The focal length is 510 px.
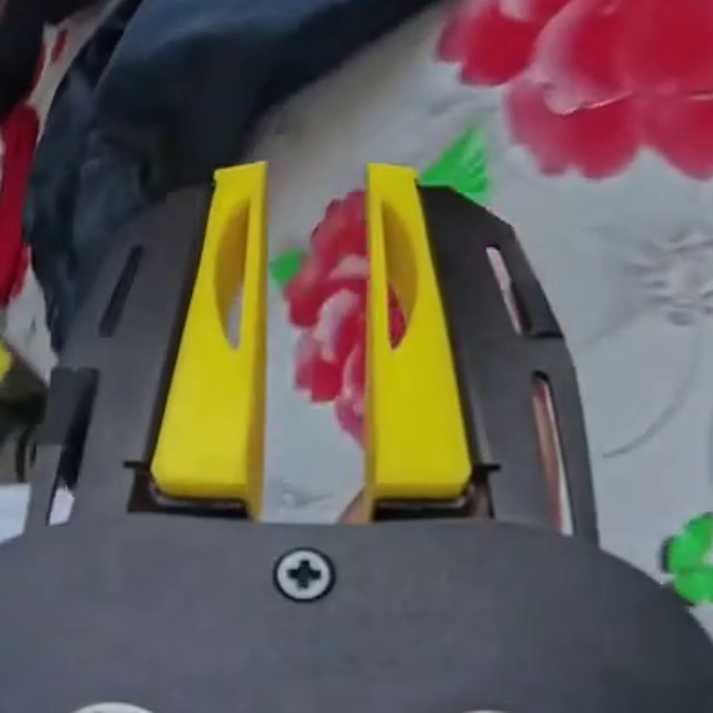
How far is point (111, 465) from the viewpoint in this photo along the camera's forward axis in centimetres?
6.5

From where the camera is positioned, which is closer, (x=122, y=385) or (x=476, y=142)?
(x=122, y=385)

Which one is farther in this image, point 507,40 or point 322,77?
point 322,77

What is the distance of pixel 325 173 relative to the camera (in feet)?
0.828

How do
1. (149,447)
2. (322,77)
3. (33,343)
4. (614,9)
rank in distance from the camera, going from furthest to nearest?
(33,343) > (322,77) > (614,9) > (149,447)

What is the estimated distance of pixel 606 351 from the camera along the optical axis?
0.586ft

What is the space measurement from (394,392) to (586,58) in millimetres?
170

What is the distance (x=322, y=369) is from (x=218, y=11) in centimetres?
19.9

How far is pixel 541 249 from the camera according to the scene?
7.48 inches

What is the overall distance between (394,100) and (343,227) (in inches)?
2.66

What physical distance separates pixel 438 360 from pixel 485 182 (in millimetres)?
146

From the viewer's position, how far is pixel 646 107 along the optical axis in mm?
157

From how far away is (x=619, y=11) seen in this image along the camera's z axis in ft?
0.508

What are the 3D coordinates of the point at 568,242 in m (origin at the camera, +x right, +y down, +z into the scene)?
(0.081, -0.038, 0.183)

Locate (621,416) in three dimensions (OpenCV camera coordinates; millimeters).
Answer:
(94, 26, 177)

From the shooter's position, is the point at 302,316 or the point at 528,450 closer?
the point at 528,450

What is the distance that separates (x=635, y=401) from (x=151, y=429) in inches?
6.46

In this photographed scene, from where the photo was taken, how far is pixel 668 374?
6.52 inches

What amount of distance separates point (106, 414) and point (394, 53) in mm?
224

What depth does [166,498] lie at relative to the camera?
0.068 metres

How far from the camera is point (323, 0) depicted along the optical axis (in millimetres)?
204

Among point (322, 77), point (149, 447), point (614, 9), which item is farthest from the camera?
point (322, 77)

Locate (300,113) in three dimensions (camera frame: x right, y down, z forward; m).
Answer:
(-0.030, -0.134, 0.262)
